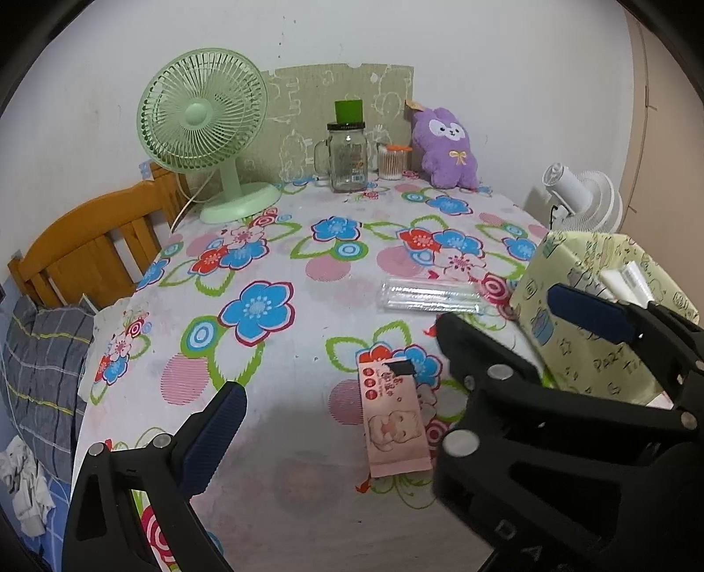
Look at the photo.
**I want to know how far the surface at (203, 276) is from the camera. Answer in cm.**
~31.6 cm

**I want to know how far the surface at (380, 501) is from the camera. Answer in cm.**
~13.8 cm

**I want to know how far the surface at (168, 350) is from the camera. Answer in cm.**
~22.9 cm

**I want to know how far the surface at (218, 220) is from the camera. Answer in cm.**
~43.7 cm

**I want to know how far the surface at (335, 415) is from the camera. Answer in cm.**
~18.6 cm

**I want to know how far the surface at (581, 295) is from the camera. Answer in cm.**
~10.3 cm

